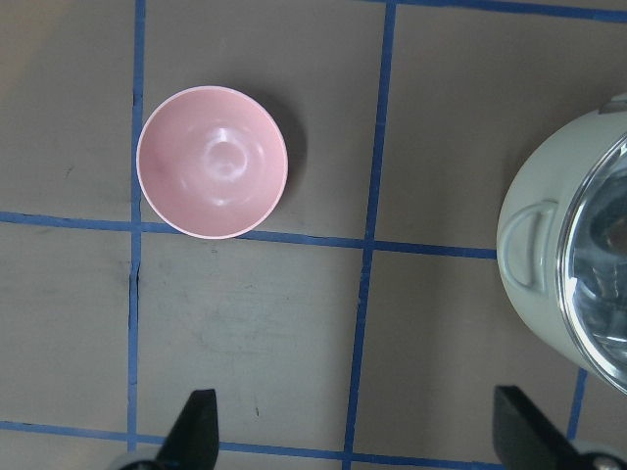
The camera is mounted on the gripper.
**Pixel (370, 70) is less than 70 centimeters from camera, true? Reply YES or NO.**
YES

**Pixel (549, 243) is less than 58 centimeters from camera, true? Reply YES or NO.**
YES

**Pixel (65, 30) is less than 20 centimeters from camera, true? Reply YES or NO.**
NO

**Pixel (62, 388) is less than 30 centimeters from camera, true? Reply YES or NO.**
NO

**Pixel (137, 322) is less than 100 centimeters from camera, true? Reply YES or NO.**
YES

**Pixel (253, 438) is less than 70 centimeters from camera, true? Reply YES or NO.**
YES

**From the camera, how far is pixel (46, 18)?**
roughly 43.6 centimeters

**distance from pixel (549, 243) to pixel (65, 30)?**
roughly 47.3 centimeters

